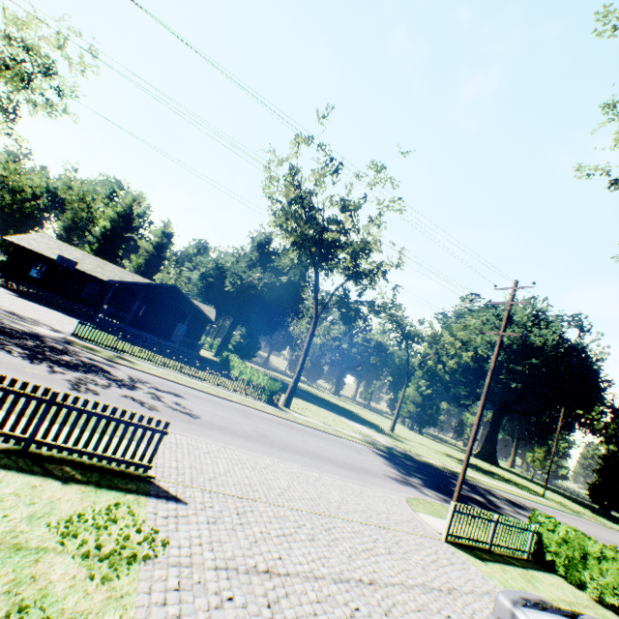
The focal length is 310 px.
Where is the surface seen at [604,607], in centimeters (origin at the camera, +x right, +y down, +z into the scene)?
(1022, 1032, 1070)

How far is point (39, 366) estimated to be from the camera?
463 inches

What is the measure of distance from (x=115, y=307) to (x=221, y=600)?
3635 cm

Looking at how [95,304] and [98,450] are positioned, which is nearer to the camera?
[98,450]

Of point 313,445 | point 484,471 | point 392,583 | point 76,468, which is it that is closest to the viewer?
point 76,468

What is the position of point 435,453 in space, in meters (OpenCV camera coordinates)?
(17.08, 19.43, 41.88)

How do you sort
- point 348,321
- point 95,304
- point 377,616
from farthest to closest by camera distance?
point 95,304, point 348,321, point 377,616

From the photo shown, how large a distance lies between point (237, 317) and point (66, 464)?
44.7 metres

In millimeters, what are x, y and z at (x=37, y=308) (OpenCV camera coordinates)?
(-22927, -122, 26062)

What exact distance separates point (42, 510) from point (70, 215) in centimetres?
9738

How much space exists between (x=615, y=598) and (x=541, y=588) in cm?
312

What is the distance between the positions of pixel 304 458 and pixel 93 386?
9.08 metres

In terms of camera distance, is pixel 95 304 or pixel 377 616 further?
pixel 95 304

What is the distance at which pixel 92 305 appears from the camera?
33594 mm

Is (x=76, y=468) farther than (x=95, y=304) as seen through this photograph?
No

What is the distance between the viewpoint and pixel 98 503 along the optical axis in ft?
18.5

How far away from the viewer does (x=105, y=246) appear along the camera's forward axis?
6300cm

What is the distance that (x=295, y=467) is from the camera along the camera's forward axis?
39.3 ft

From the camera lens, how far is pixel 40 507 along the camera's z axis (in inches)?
197

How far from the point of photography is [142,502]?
6.20 metres

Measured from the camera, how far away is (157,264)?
70.1 metres

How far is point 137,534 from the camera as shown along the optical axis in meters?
5.29

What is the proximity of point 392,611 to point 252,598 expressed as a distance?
297 cm
